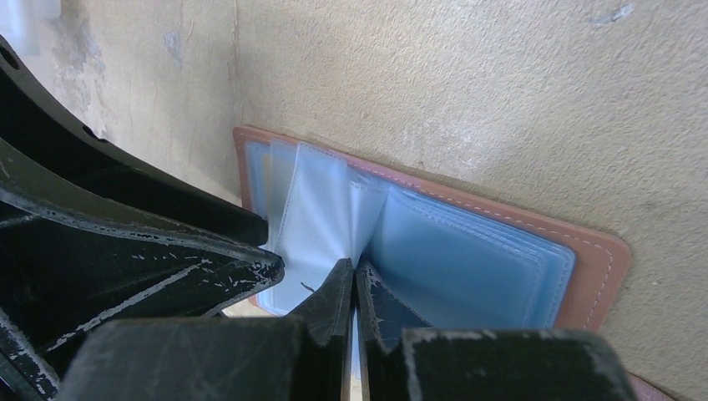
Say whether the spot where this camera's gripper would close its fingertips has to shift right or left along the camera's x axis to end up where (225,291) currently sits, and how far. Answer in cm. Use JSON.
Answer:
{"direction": "left", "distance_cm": 5.1}

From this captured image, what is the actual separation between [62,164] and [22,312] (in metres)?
0.052

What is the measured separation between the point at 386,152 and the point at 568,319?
0.076m

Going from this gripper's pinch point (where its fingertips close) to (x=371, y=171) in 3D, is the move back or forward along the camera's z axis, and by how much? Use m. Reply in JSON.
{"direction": "back", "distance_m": 0.020}

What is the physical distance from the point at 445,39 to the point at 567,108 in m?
0.037

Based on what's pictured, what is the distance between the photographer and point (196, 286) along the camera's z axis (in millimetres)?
134

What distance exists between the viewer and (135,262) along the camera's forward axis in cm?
11.9

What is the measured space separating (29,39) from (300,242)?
236 mm

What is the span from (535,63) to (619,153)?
1.16 inches

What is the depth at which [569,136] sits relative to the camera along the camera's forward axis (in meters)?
0.090

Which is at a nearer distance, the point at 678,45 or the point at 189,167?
the point at 678,45

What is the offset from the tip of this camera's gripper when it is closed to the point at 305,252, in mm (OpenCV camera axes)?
(-22, -5, 11)

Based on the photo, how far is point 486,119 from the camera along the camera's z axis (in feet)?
0.333

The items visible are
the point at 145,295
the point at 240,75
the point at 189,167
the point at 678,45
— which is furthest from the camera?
the point at 189,167

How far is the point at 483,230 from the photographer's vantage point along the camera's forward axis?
0.355 ft

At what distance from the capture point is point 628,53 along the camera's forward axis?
0.254 feet

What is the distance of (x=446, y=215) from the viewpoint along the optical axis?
0.115 metres

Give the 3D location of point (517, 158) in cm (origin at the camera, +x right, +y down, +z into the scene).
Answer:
(4.3, -1.3, 10.0)

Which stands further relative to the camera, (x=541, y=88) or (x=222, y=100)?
(x=222, y=100)

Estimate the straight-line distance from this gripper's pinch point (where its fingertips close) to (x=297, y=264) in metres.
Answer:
0.032

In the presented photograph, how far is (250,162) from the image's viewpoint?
0.565 feet

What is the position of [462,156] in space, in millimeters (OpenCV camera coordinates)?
(31, -15, 110)

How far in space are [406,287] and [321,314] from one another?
0.054 m

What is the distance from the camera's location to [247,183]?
0.588 ft

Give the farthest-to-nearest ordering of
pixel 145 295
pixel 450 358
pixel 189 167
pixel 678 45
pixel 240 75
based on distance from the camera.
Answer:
pixel 189 167
pixel 240 75
pixel 145 295
pixel 678 45
pixel 450 358

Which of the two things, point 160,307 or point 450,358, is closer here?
point 450,358

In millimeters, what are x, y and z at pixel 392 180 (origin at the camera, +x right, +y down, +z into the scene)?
(11, -9, 124)
